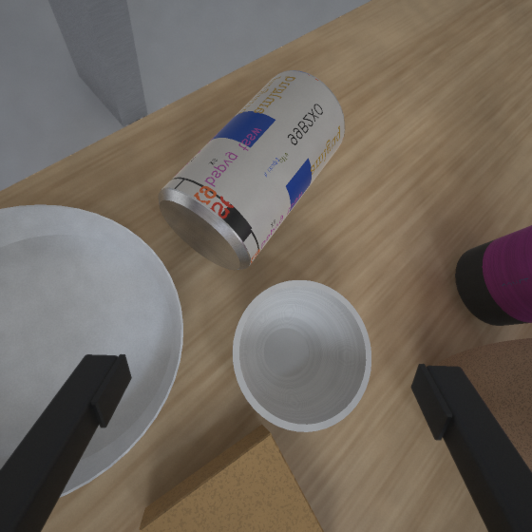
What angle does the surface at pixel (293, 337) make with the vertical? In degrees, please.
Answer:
90°
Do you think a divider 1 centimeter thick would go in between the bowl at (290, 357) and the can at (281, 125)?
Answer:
yes
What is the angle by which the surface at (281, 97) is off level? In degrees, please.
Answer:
20°
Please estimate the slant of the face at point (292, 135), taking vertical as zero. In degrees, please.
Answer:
75°
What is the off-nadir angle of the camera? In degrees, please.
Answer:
21°
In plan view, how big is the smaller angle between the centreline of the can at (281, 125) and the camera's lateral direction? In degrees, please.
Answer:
55°
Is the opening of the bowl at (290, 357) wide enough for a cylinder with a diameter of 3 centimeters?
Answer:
yes
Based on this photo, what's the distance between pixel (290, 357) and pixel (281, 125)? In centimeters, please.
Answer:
14 centimeters
